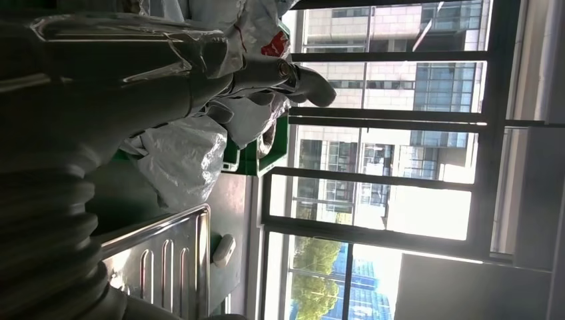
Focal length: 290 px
From the surface at (432, 51) to the surface at (286, 213) it is 1.66 metres.
For the surface at (488, 149) versus the surface at (286, 213), the deeper object is the surface at (286, 213).
Along the camera's viewing axis, the surface at (432, 51) is 2.07 metres out.
From where the picture was taken, the surface at (307, 173) is about 2.37 metres away.
Relative to the camera, the surface at (463, 245) sits at a depth of 2.04 metres.
Looking through the camera, the surface at (311, 21) is about 2.34 metres away.
Relative to the camera, the surface at (461, 254) sits at a depth of 2.04 metres.
Measured point to point, the surface at (488, 149) and the surface at (307, 173) are 1.28 metres apart.
